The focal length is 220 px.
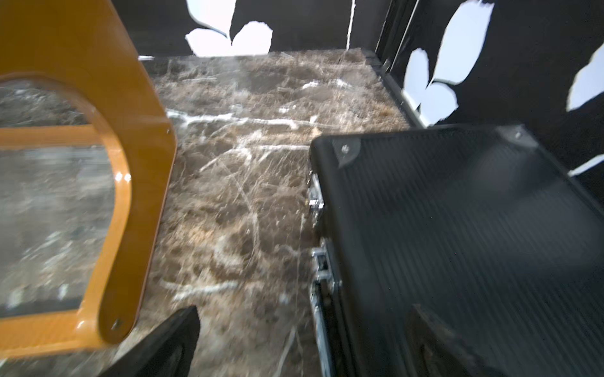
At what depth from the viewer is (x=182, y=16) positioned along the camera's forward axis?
327 mm

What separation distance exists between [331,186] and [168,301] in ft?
0.483

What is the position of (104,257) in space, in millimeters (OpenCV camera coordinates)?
(-128, 41, 137)

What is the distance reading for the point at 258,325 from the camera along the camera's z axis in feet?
0.520

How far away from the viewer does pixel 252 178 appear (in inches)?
8.98

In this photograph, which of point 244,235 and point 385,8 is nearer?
point 244,235

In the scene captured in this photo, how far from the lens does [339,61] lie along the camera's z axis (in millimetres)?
367

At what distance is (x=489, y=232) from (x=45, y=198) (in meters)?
0.365

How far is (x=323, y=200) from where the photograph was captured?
0.154m

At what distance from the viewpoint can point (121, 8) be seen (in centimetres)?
30.8

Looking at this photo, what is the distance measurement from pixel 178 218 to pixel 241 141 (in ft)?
0.346

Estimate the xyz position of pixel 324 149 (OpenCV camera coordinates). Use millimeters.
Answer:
(18, -28, 171)

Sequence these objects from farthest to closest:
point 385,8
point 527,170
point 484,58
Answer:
point 385,8
point 484,58
point 527,170

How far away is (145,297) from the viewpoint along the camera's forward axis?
162 mm

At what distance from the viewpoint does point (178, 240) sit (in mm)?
188

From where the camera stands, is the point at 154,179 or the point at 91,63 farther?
the point at 154,179

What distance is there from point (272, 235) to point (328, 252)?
69 mm

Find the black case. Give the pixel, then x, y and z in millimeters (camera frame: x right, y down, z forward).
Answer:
[461,228], at (105, 25, 143)
